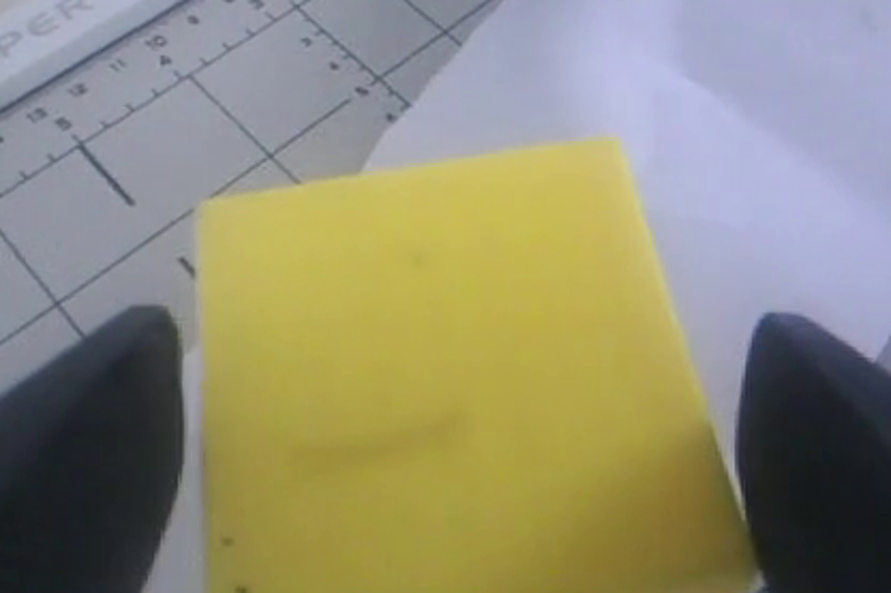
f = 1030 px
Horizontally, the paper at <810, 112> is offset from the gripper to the right.
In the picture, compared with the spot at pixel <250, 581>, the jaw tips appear higher.
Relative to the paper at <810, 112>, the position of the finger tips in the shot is lower.
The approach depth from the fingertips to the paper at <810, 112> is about 9.8 cm.
